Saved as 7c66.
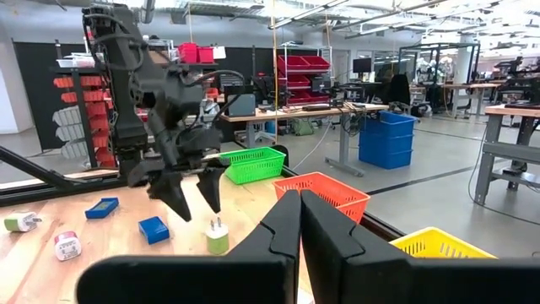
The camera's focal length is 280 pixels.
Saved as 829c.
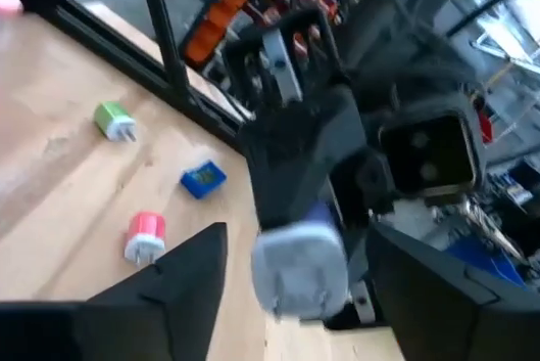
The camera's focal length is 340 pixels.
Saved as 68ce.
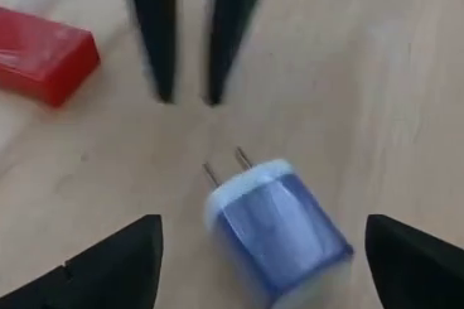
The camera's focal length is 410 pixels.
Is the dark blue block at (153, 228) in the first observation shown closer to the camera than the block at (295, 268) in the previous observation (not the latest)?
No
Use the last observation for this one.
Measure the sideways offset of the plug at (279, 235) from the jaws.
0.4 cm right
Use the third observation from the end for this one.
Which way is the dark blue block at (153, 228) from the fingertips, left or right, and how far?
20.9 cm left
